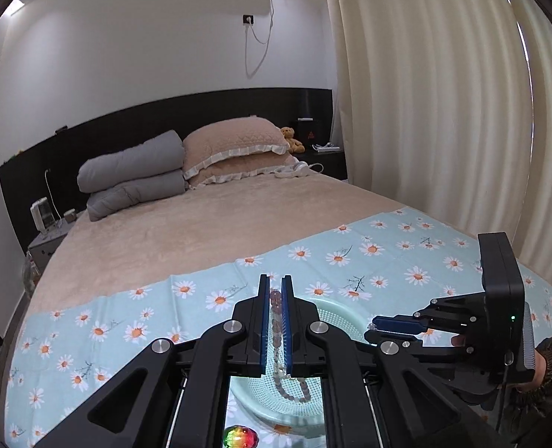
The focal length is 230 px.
the mint-green basket distance from viewpoint (mm):
320
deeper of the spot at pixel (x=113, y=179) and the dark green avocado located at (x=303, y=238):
Can't see any dark green avocado.
the spot at pixel (x=283, y=107) distance from lens (mm):
1676
real distance the daisy-print cloth located at (x=125, y=329) to the spot at pixel (x=165, y=170) (mm):
952
the spot at pixel (x=361, y=336) depth value (mm):
283
